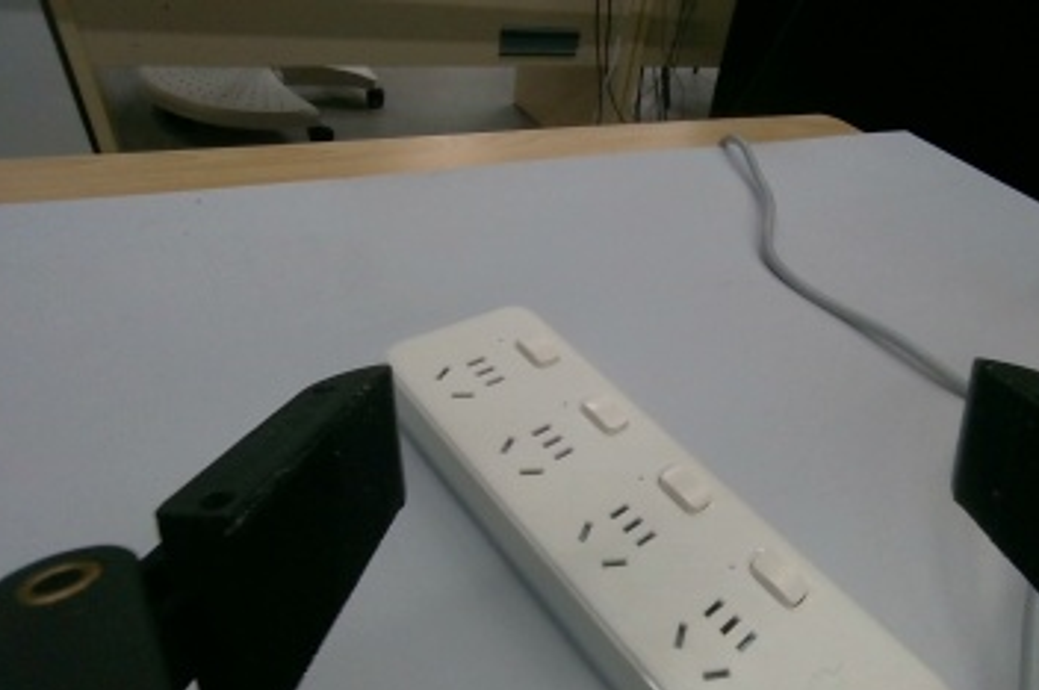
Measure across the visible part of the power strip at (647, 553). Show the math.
Real span: about 7.3 cm
Edges: (574, 635), (716, 477)
Apparent span = sqrt((716 - 574)^2 + (635 - 477)^2) = 212 px
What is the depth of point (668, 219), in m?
0.438
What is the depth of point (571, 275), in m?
0.364
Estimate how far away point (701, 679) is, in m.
0.173
